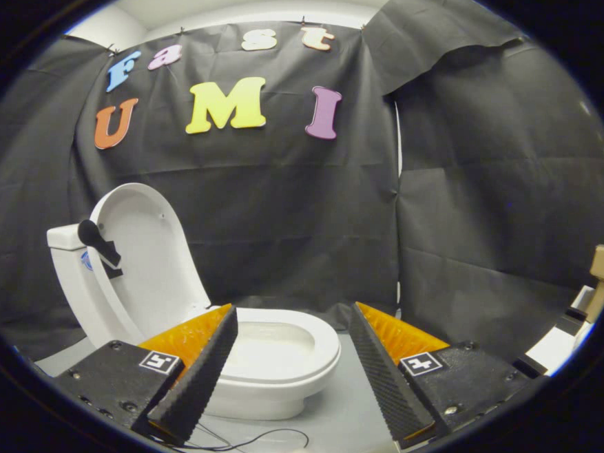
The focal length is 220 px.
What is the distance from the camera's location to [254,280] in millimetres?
1104

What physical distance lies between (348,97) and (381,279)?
3.385ft

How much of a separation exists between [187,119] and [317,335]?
3.694ft

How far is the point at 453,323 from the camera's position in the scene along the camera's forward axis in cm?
56.6

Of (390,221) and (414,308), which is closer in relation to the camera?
(414,308)

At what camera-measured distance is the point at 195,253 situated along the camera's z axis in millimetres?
1036

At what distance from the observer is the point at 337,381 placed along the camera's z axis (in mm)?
640

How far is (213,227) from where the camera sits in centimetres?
101.4

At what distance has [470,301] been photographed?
51.7cm

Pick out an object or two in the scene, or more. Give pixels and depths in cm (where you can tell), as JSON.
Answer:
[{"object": "dark flush handle", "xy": [96, 239]}, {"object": "lid", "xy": [144, 259]}, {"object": "black cloth wall", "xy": [293, 232], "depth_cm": 106.3}, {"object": "seat", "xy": [327, 353]}, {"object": "thin dark cable", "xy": [248, 442]}, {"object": "toilet", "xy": [272, 373]}]

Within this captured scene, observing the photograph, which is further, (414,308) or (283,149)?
(283,149)

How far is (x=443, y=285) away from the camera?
25.63 inches

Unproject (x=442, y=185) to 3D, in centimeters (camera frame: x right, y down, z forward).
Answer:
(48.9, -16.0, 64.7)

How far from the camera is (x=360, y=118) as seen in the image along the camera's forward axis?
0.898m

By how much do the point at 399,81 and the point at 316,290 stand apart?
4.011 ft

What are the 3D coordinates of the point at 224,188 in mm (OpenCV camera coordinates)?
(-359, -198, 969)

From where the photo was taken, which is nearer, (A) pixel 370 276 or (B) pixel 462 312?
(B) pixel 462 312

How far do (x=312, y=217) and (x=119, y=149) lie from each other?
1.128 meters
